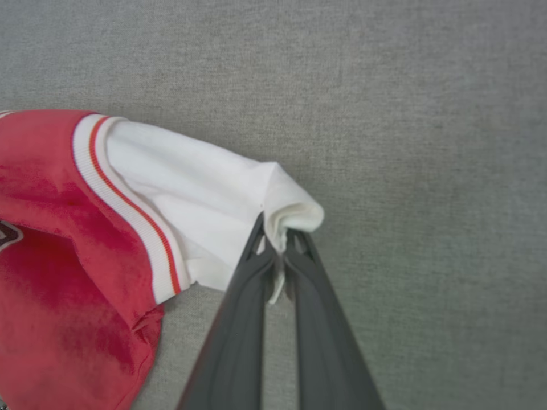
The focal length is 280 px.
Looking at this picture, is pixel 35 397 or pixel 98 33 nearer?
pixel 35 397

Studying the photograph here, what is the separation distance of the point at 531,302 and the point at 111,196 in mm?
196

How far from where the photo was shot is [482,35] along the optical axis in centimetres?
12.3

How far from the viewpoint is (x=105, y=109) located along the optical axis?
169mm

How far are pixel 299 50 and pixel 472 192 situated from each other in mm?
108

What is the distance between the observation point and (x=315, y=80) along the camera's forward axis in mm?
138

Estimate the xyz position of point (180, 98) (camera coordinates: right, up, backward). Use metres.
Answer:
(-0.052, 0.060, -0.156)

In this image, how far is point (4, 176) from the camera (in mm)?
145

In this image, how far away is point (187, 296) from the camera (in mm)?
153

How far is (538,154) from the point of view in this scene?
11.6cm

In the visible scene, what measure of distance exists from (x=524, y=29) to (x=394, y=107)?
68mm

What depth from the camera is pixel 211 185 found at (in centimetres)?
12.2

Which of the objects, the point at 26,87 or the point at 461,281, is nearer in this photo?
the point at 461,281

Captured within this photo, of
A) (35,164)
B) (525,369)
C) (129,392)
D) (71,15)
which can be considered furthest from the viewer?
(71,15)

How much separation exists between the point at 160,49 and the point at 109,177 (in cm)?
8.6

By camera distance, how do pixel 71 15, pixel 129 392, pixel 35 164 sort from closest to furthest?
pixel 35 164
pixel 129 392
pixel 71 15

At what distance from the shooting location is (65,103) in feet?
0.584

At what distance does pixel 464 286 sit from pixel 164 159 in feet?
0.478

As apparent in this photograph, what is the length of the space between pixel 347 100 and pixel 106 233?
139mm

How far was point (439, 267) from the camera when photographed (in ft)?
0.405

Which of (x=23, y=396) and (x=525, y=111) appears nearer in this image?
(x=525, y=111)

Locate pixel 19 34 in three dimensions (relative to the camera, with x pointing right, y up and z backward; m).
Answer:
(-0.192, 0.129, -0.198)

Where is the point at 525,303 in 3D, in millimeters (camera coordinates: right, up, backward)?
(109, -43, -115)
